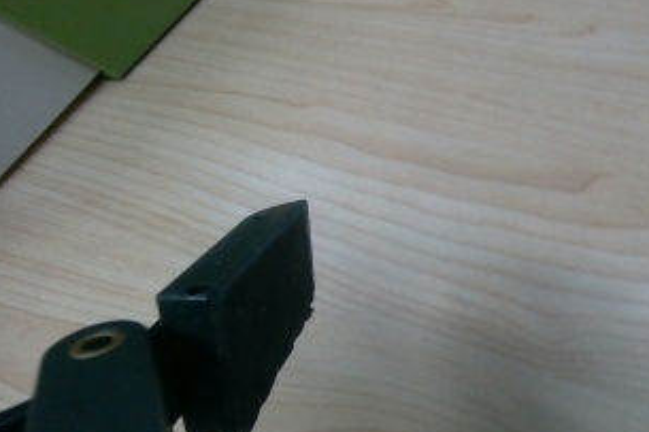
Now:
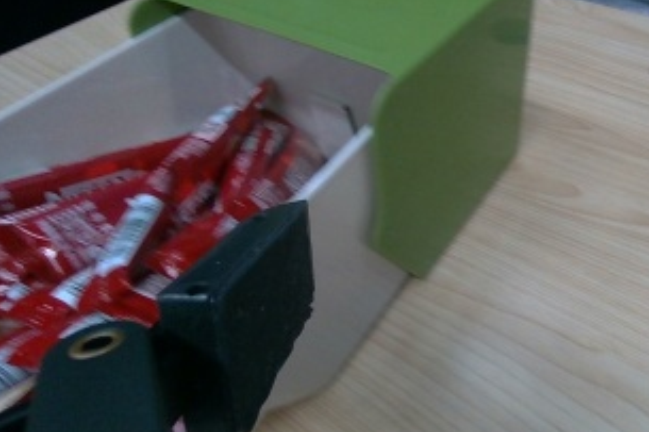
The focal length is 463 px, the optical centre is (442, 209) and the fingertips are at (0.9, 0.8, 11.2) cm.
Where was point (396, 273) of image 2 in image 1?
[82, 73]
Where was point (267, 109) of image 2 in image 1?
out of view
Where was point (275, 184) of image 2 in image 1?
out of view
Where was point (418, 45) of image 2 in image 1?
out of view
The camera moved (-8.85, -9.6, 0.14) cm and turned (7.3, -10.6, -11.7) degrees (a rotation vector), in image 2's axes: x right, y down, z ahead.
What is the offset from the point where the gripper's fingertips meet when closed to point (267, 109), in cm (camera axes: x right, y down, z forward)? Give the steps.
In image 1: out of view, so can't triangulate
Depth by eye ≈ 26.2 cm
Right of the camera = (x - centre x) · depth / focal length = (267 - 442) · 26.2 / 463 = -9.9 cm
Down from the camera = (y - centre y) · depth / focal length = (109 - 209) · 26.2 / 463 = -5.7 cm
Offset = (right, down, depth) - fingertips = (-9.9, -5.7, 26.2) - (0.9, 0.8, 11.2) = (-10.8, -6.5, 15.0) cm
Is that point where the fingertips would close? no
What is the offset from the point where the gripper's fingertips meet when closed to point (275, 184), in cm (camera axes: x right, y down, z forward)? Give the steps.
In image 1: out of view, so can't triangulate
Depth by eye ≈ 19.7 cm
Right of the camera = (x - centre x) · depth / focal length = (275 - 442) · 19.7 / 463 = -7.1 cm
Down from the camera = (y - centre y) · depth / focal length = (184 - 209) · 19.7 / 463 = -1.1 cm
Offset = (right, down, depth) - fingertips = (-7.1, -1.1, 19.7) - (0.9, 0.8, 11.2) = (-8.0, -1.9, 8.5) cm
Is that point where the fingertips would close? no
